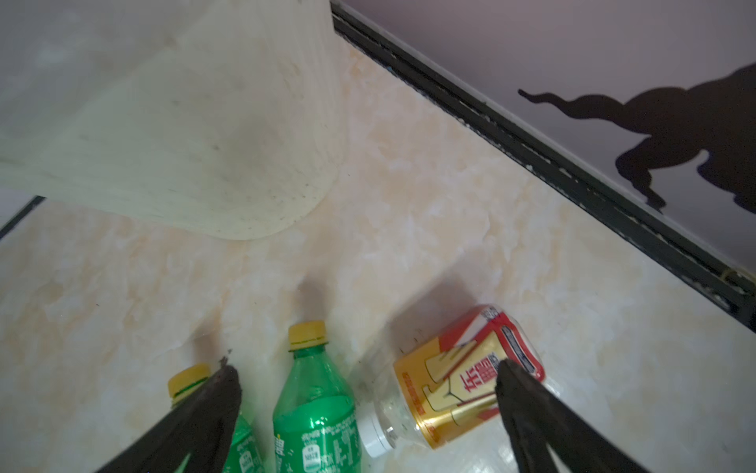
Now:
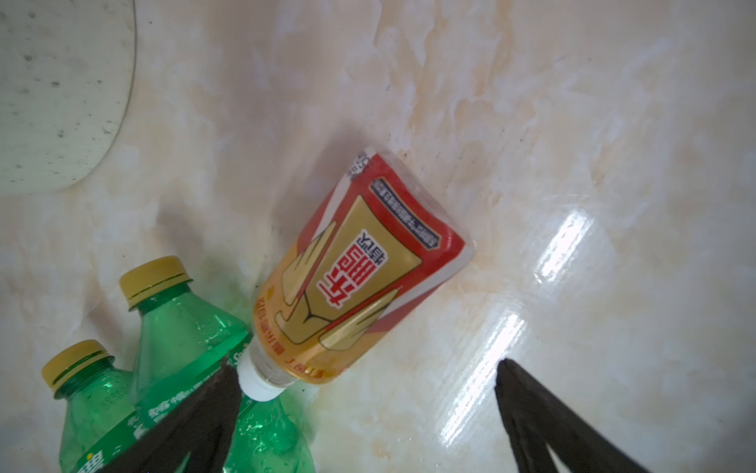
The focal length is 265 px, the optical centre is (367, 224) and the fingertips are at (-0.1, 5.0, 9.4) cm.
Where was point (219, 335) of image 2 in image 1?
[342, 391]
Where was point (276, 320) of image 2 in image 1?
[423, 390]
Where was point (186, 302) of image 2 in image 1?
[324, 359]
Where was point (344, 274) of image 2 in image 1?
[477, 373]
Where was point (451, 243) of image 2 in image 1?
[540, 374]
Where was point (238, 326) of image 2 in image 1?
[348, 388]
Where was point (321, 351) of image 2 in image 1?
[449, 421]
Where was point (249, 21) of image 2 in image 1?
[411, 200]
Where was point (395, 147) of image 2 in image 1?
[483, 301]
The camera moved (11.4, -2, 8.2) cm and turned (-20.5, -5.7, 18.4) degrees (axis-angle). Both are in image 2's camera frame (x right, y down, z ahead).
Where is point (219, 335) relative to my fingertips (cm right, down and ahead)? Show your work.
Same point in image 1: (342, 391)
Lens distortion: small
Without the rotation = (342, 391) rotated by (20.5, 5.7, -18.4) degrees = (403, 276)
Shift in x = 403 - 219 = 184 px
Pixels from centre = 403 - 367 = 36 px
Depth = (focal length * move right - pixels from centre * move ahead) / shift = (265 * 11.4 - 36 * 8.2) / 184 = (3021 - 295.2) / 184 = 2725.8 / 184 = 14.8 cm
Right of the camera ≈ -8.3 cm
Down from the camera ≈ 5.8 cm
Offset = (right, down, depth) - fingertips = (-8.3, 5.8, 14.8) - (-0.1, 5.0, 9.4) = (-8.2, 0.8, 5.4) cm
Between the fingers? no
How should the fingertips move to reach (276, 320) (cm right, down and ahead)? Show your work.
Same point in image 1: (423, 390)
Lens distortion: small
Without the rotation = (423, 390) rotated by (20.5, 5.7, -18.4) degrees = (473, 256)
Shift in x = 473 - 276 = 197 px
Pixels from centre = 473 - 367 = 106 px
Depth = (focal length * move right - pixels from centre * move ahead) / shift = (265 * 11.4 - 106 * 8.2) / 197 = (3021 - 869.2) / 197 = 2151.8 / 197 = 10.9 cm
Right of the camera ≈ -3.7 cm
Down from the camera ≈ 3.7 cm
Offset = (right, down, depth) - fingertips = (-3.7, 3.7, 10.9) - (-0.1, 5.0, 9.4) = (-3.6, -1.3, 1.5) cm
Between the fingers? no
